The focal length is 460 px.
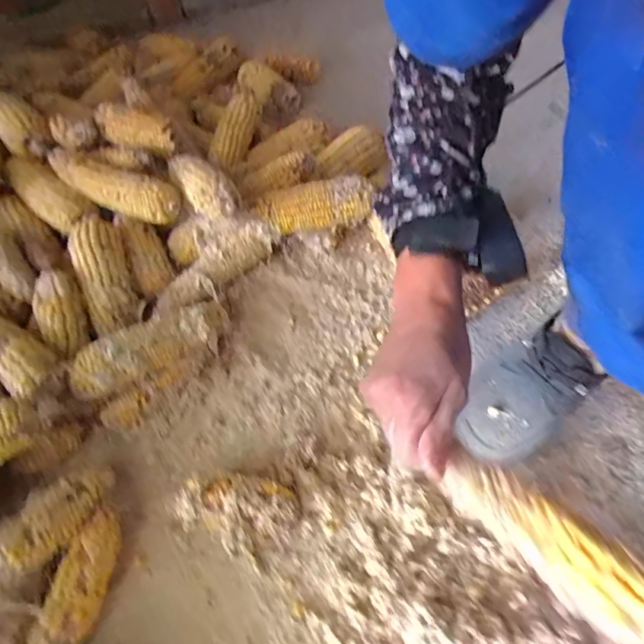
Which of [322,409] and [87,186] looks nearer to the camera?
[322,409]

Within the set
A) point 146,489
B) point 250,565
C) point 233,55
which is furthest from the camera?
point 233,55

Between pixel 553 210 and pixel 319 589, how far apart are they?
0.57m

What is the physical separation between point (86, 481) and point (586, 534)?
404 mm

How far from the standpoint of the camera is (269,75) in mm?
828

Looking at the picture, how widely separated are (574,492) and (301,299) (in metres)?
0.36

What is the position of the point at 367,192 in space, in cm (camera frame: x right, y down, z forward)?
(5.7, -16.1, 57.8)

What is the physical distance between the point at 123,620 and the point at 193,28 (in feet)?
3.89

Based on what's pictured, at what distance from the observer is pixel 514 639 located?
339 millimetres

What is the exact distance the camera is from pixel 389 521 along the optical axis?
0.42 m

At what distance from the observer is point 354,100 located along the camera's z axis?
0.90 meters

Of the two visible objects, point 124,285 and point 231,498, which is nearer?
point 231,498

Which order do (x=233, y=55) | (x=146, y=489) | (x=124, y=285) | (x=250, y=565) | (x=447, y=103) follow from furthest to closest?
(x=233, y=55) → (x=124, y=285) → (x=146, y=489) → (x=250, y=565) → (x=447, y=103)

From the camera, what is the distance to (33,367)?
45.0cm

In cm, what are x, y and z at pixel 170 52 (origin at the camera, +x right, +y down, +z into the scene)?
(-31.5, -56.2, 96.3)

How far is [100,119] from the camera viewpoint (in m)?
0.63

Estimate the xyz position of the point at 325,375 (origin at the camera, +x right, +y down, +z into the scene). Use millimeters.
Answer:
(4, 61, 523)

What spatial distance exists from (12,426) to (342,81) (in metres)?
0.82

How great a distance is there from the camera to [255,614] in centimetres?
39.7

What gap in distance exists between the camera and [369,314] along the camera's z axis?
1.879 feet

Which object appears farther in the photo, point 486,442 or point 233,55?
point 233,55

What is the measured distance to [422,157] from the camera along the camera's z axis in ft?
1.10

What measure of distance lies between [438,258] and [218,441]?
0.30 meters
